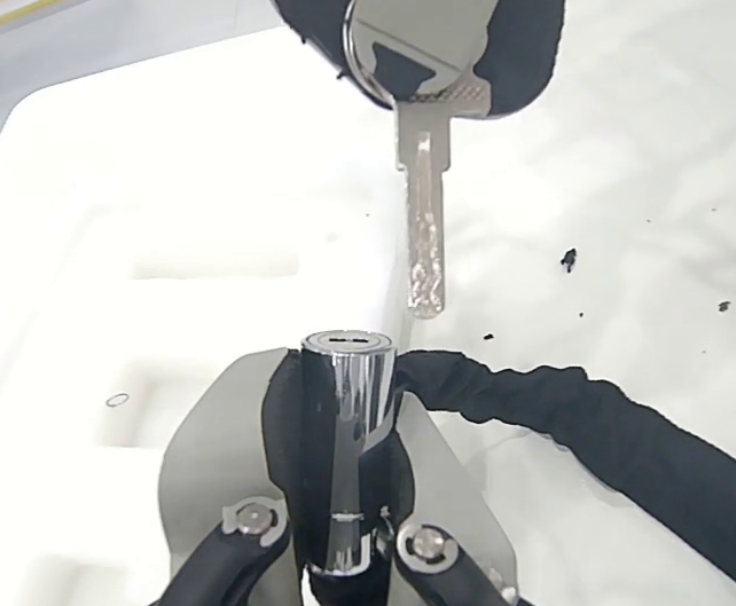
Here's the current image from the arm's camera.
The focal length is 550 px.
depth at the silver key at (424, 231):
108 mm
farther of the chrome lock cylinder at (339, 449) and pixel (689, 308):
pixel (689, 308)
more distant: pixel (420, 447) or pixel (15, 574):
pixel (15, 574)
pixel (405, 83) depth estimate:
103 mm
